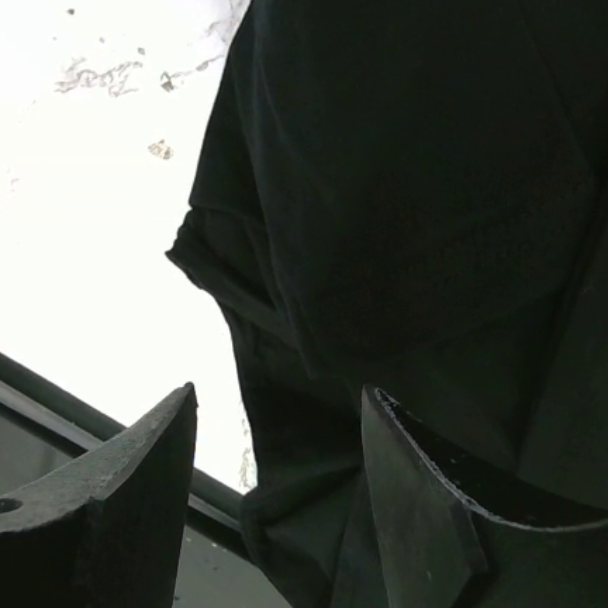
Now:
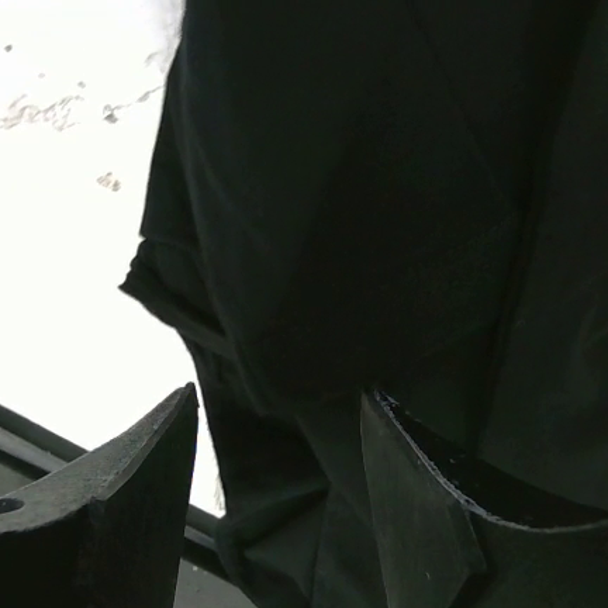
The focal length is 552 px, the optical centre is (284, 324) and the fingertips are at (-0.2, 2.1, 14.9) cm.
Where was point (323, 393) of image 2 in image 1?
[380, 355]
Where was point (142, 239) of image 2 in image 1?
[191, 208]
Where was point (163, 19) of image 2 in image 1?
out of view
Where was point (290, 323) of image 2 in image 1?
[351, 284]
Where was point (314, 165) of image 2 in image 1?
[390, 127]
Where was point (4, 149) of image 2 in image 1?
[57, 113]
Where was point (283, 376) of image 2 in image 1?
[340, 338]
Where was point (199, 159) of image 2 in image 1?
[269, 114]
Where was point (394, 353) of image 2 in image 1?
[456, 318]
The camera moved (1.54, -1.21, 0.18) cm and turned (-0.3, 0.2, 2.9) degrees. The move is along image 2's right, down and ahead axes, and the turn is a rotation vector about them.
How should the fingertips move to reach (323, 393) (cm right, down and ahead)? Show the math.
In image 1: (380, 355)
Lens distortion: small
With the camera's turn undone = (380, 355) rotated by (0.3, -0.2, -2.9) degrees = (379, 347)
Parallax in x = 379 - 323 = 56 px
Pixels from centre = 379 - 284 = 95 px
Depth = (focal length * move right - pixels from centre * move ahead) / parallax = (552 * 1.54 - 95 * 0.18) / 56 = (850.08 - 17.1) / 56 = 832.98 / 56 = 14.9 cm
Right of the camera = (x - centre x) * depth / focal length = (323 - 284) * 14.9 / 552 = 1.1 cm
Down from the camera = (y - centre y) * depth / focal length = (393 - 324) * 14.9 / 552 = 1.9 cm
From the fingertips = (right, down, depth) - fingertips = (1.1, 1.9, 14.9) - (-0.2, 2.1, 14.9) = (1.3, -0.2, 0.0) cm
Between the fingers? yes
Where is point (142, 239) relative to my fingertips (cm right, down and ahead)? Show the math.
In image 1: (191, 208)
Lens distortion: small
With the camera's turn undone = (191, 208) rotated by (0.3, -0.2, -2.9) degrees = (183, 210)
Parallax in x = 183 - 142 = 41 px
Pixels from centre = 183 - 284 = -101 px
Depth = (focal length * move right - pixels from centre * move ahead) / parallax = (552 * 1.54 - (-101) * 0.18) / 41 = (850.08 - (-18.18)) / 41 = 868.26 / 41 = 21.2 cm
Right of the camera = (x - centre x) * depth / focal length = (142 - 284) * 21.2 / 552 = -5.5 cm
Down from the camera = (y - centre y) * depth / focal length = (239 - 324) * 21.2 / 552 = -3.3 cm
From the fingertips = (right, down, depth) - fingertips = (-5.5, -3.3, 21.2) - (-0.2, 2.1, 14.9) = (-5.3, -5.4, 6.3) cm
Between the fingers? no
